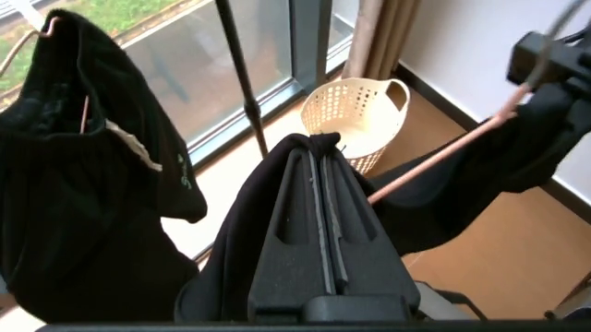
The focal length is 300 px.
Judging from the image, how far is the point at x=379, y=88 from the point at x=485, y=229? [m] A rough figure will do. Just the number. 0.8
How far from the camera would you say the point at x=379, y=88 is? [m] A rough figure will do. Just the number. 1.3
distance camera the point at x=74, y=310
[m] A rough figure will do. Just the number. 0.4
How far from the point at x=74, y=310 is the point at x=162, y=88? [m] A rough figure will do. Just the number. 1.0
